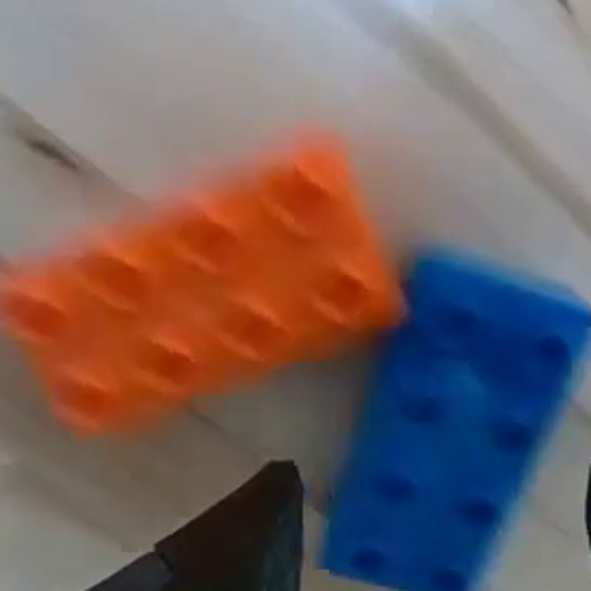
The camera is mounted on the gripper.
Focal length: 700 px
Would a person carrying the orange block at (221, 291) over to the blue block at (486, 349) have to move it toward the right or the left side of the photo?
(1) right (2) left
1
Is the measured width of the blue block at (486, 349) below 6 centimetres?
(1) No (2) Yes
2
